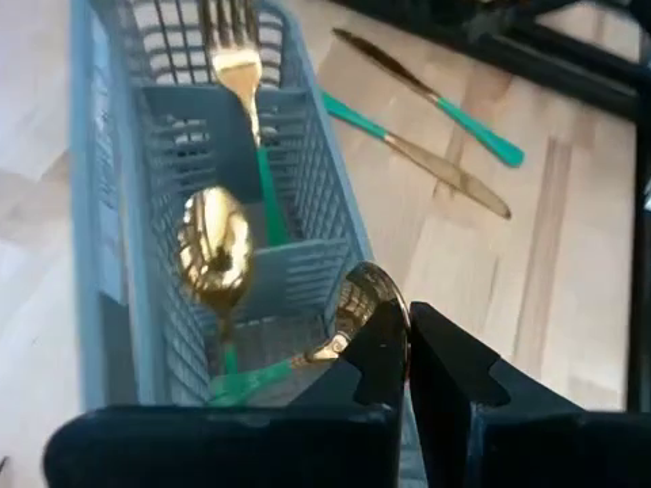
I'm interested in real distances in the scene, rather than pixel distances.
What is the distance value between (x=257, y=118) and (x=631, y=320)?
0.332 meters

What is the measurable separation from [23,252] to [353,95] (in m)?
0.288

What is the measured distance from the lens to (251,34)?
0.218 meters

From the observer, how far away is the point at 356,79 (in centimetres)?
41.4

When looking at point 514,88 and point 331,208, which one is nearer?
point 331,208

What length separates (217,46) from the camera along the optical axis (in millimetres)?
216

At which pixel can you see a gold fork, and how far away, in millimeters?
(233, 54), 219 millimeters

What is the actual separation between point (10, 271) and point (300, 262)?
0.206m

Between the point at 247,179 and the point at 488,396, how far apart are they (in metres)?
0.254

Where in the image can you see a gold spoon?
[213,251]

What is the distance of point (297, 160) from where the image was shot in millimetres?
282

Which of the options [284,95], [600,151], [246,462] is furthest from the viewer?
[600,151]

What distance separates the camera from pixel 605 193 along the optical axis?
394mm

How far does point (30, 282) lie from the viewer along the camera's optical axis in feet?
0.973

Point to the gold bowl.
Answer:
(358, 301)

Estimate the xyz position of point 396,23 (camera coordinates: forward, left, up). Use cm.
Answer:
(45.4, -7.5, 23.0)

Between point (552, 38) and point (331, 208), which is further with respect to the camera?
point (552, 38)

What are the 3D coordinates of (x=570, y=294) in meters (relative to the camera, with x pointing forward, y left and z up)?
(0.342, -0.198, -0.041)

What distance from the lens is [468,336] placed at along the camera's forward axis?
8.0cm

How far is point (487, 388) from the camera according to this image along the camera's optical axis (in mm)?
61
